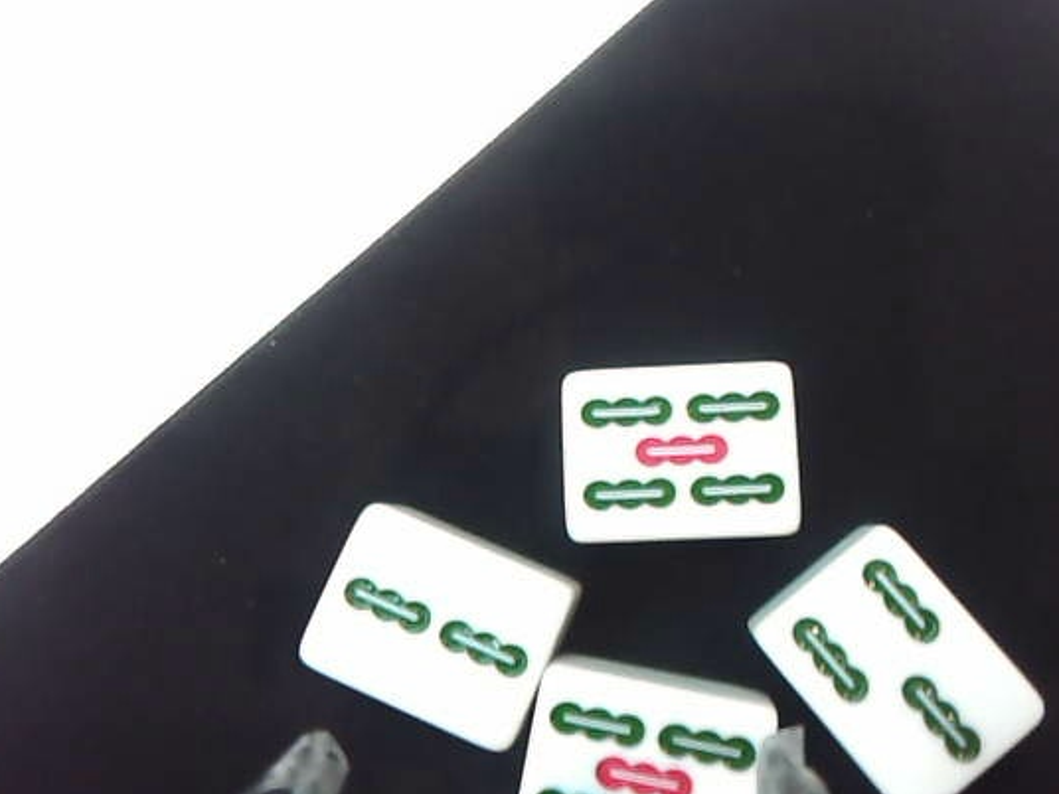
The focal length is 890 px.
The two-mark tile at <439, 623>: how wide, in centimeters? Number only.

4.4

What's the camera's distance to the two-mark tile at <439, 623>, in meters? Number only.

0.167

